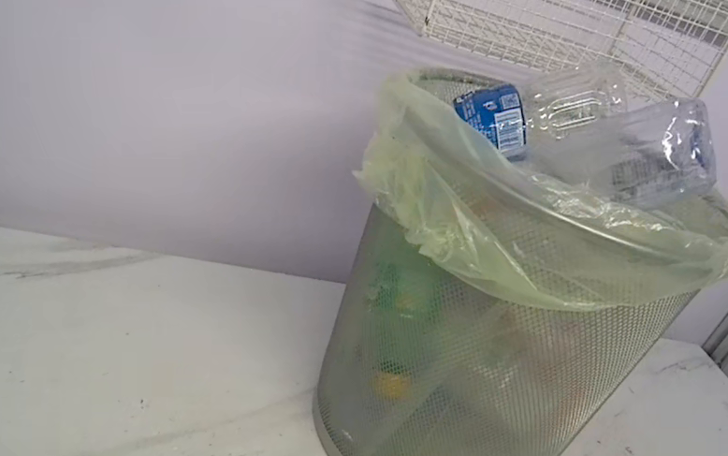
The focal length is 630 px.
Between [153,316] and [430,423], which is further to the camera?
[153,316]

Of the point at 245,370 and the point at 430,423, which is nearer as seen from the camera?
the point at 430,423

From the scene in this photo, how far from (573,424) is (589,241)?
0.572 ft

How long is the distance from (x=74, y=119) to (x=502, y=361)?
1.574 ft

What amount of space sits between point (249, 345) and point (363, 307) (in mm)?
185

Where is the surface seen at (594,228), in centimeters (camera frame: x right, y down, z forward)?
(12.5, 0.3, 36.1)

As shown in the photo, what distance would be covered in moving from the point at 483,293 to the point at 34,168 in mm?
497

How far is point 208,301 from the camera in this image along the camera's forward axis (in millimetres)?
658

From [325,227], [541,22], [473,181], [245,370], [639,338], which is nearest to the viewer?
[473,181]

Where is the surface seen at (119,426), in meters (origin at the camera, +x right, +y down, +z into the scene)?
(-0.201, 0.152, 0.485)

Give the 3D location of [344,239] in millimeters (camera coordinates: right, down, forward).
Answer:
(-27, 17, 778)

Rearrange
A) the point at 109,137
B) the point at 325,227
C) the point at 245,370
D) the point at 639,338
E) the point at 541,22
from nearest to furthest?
the point at 639,338, the point at 245,370, the point at 109,137, the point at 541,22, the point at 325,227

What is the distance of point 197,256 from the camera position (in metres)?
0.74

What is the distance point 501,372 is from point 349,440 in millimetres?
157

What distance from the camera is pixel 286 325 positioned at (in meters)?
0.67

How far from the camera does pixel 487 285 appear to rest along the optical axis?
0.39 m

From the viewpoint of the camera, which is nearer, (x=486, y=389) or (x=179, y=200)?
(x=486, y=389)

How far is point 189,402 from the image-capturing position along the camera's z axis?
0.53 metres

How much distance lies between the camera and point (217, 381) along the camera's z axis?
56.4cm

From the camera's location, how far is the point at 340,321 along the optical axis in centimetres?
53.3

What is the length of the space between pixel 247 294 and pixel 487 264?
0.37m

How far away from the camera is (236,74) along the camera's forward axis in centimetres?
65.6

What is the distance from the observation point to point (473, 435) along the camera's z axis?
1.500ft
